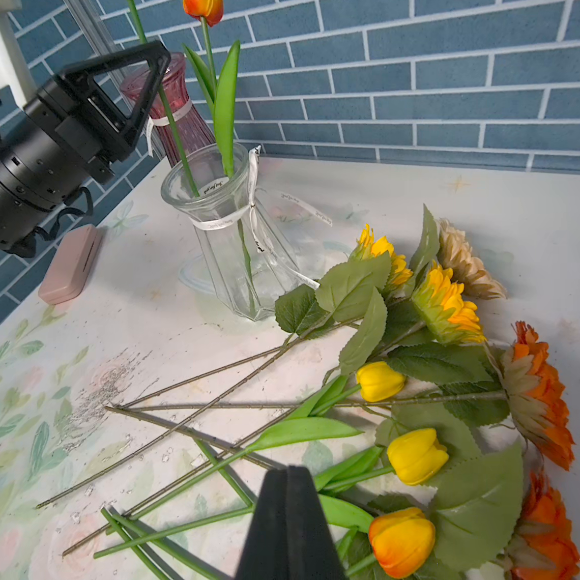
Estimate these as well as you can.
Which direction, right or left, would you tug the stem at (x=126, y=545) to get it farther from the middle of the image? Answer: Left
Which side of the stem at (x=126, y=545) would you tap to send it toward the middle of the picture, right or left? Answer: Left
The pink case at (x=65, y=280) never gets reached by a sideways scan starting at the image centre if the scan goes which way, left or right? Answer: Right
